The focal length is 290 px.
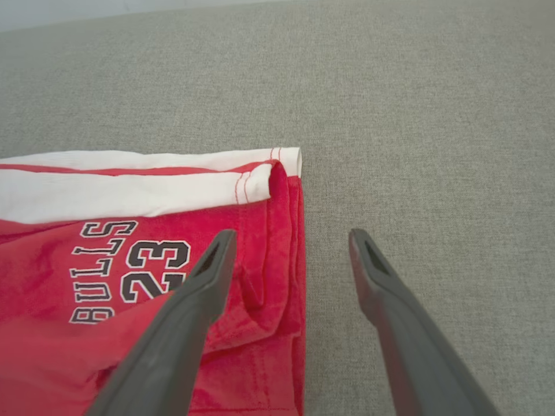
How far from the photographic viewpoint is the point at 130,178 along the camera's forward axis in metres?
0.166

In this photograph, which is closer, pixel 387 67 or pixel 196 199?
pixel 196 199

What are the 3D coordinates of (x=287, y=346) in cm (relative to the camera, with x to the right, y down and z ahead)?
(0.5, 6.2, 12.6)

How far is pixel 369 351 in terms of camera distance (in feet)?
0.438

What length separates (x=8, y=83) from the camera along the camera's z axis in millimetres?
267

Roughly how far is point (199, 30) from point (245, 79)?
9.6 cm

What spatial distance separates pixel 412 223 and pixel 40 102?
30.2 cm

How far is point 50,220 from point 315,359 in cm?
15.7

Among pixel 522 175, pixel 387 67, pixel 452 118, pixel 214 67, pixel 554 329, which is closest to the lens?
pixel 554 329

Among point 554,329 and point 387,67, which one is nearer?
point 554,329

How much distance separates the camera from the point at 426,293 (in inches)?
5.53

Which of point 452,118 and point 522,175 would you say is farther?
point 452,118

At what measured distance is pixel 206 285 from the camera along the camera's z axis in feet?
0.278

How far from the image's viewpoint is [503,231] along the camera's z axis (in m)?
0.150

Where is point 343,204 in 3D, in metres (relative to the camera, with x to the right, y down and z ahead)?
(0.039, -0.002, 0.166)

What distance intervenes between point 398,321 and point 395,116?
163 mm

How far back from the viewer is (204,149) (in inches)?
7.72

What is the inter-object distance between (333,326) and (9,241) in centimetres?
17.6

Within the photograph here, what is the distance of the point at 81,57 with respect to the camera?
27.3cm

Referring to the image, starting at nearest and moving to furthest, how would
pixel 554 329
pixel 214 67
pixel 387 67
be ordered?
pixel 554 329, pixel 387 67, pixel 214 67

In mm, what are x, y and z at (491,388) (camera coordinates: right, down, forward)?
(98, 83, 120)

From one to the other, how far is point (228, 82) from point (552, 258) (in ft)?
0.793

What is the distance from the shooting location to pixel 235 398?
0.124m
